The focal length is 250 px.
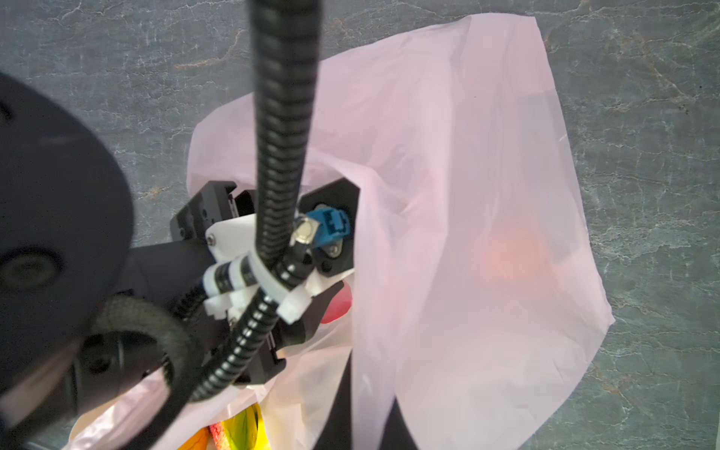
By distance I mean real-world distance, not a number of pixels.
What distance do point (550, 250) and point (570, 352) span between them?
0.103 m

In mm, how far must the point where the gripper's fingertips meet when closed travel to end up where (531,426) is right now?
296

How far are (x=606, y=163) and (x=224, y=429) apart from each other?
18.75 inches

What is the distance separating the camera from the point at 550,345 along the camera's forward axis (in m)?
0.274

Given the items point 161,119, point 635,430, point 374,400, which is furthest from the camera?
point 161,119

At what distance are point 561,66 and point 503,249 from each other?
8.28 inches

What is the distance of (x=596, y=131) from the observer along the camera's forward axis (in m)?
0.284

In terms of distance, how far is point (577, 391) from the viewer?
0.882 feet

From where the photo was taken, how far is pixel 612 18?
29.0cm

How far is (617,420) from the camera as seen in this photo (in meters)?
0.263

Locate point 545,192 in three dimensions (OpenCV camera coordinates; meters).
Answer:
(0.210, -0.029, 0.286)

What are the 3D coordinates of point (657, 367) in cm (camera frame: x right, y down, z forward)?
(30.9, 14.4, 26.3)

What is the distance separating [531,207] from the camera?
287 mm

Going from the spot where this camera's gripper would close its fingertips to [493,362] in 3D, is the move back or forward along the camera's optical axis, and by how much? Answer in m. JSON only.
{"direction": "forward", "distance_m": 0.184}

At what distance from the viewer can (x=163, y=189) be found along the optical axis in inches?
13.46

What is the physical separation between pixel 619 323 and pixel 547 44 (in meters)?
0.302

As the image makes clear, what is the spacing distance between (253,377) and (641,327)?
37.9 centimetres

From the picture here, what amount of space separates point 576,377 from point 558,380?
0.018 m

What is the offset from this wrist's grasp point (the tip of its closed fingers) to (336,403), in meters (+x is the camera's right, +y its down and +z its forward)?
(-0.007, -0.005, -0.028)

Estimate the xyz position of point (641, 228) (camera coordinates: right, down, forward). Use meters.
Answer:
(0.304, 0.009, 0.273)

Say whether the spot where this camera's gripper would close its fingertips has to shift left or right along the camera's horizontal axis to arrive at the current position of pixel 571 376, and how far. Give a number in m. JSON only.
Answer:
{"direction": "right", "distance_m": 0.224}

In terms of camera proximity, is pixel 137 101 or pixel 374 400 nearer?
pixel 374 400

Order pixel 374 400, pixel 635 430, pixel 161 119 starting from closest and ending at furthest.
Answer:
pixel 374 400
pixel 635 430
pixel 161 119

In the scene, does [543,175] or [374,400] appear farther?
[543,175]

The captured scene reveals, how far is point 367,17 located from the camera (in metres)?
0.324

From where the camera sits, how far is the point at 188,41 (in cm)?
35.3
